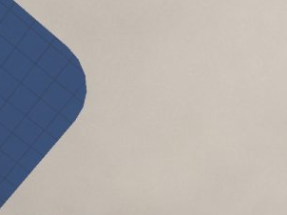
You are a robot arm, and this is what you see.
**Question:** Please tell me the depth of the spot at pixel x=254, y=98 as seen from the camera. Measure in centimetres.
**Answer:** around 13.2cm

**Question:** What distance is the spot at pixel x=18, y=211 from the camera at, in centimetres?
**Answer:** around 13.1cm

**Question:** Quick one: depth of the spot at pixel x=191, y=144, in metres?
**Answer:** around 0.133m

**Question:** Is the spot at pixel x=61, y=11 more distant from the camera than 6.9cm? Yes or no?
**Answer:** yes

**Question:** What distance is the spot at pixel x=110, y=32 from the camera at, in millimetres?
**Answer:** around 121mm

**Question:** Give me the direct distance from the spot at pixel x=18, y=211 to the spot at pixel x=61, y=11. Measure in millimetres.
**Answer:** around 73mm

